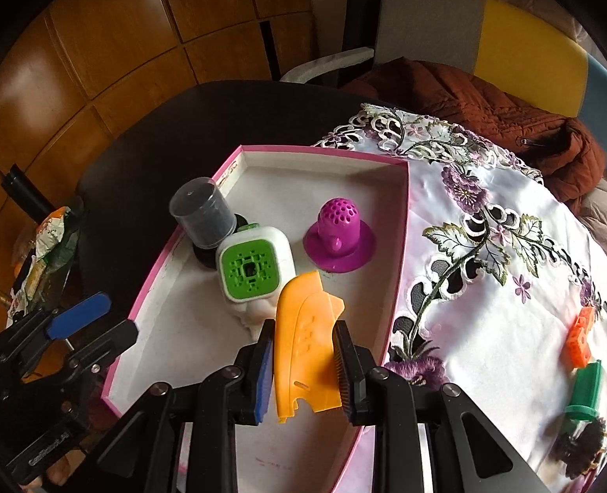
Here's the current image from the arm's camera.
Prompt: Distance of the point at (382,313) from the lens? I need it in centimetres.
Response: About 15.7 cm.

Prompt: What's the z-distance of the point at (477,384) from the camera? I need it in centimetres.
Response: Depth: 11.9 cm.

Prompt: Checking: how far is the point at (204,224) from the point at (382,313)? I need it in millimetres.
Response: The distance is about 144 mm.

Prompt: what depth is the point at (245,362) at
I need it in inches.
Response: The camera is 3.2 in from the point at (245,362).

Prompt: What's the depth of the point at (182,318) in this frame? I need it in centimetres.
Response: I'd say 17.8 cm.

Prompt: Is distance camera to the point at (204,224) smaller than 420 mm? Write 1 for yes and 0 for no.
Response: 1

